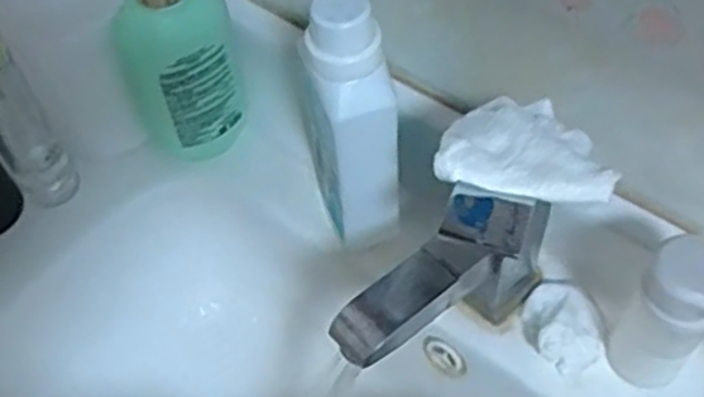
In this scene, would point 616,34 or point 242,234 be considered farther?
point 242,234

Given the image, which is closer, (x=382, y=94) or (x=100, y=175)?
(x=382, y=94)

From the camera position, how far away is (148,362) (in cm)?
63.1

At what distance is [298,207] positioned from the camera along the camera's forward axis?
0.609 m

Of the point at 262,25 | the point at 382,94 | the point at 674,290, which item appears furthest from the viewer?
the point at 262,25

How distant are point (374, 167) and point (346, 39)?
0.341 ft

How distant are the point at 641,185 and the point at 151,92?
1.179ft

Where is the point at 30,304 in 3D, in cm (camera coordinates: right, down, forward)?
(-24.1, 7.9, 59.7)

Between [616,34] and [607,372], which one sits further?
[607,372]

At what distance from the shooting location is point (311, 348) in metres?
0.654

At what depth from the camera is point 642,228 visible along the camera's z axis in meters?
0.510

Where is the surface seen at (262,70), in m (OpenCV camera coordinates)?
(-0.070, -0.100, 0.618)

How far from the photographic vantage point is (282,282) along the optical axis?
0.656 meters

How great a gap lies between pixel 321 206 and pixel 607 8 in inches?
10.09

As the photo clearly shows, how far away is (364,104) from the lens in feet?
1.504

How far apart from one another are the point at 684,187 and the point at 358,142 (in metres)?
0.200

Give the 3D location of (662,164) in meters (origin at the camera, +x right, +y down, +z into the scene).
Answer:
(0.187, -0.021, 0.485)

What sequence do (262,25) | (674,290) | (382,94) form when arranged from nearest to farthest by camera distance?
1. (674,290)
2. (382,94)
3. (262,25)

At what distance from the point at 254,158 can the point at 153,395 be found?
0.662 ft

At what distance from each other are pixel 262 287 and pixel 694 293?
349 millimetres

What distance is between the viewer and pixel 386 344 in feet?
1.427

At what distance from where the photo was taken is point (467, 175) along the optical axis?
0.405 metres

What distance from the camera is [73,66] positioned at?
551mm
